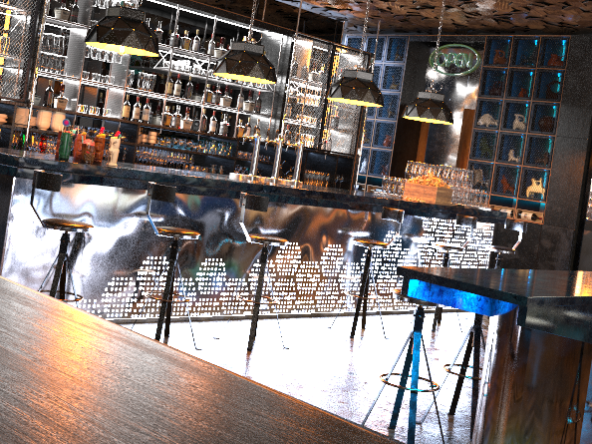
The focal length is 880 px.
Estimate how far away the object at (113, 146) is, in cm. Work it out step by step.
Edge pixels: (117, 130), (112, 166)
Real span ≈ 27.4 cm
Span in the image = √((117 - 112)² + (166 - 130)²) = 36 px
Distance from the camera = focal length × real span / span in the image = 880 × 27.4 / 36 = 669.8 cm
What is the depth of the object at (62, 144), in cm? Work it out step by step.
Edge pixels: (65, 127), (62, 161)
Real span ≈ 24.6 cm
Span in the image = √((65 - 62)² + (161 - 127)²) = 34 px
Distance from the camera = focal length × real span / span in the image = 880 × 24.6 / 34 = 636.7 cm
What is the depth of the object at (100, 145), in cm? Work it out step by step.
Edge pixels: (101, 127), (99, 163)
Real span ≈ 27.6 cm
Span in the image = √((101 - 99)² + (163 - 127)²) = 36 px
Distance from the camera = focal length × real span / span in the image = 880 × 27.6 / 36 = 674.7 cm
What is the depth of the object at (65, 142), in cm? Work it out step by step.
Edge pixels: (68, 128), (63, 161)
Real span ≈ 24.1 cm
Span in the image = √((68 - 63)² + (161 - 128)²) = 33 px
Distance from the camera = focal length × real span / span in the image = 880 × 24.1 / 33 = 642.7 cm
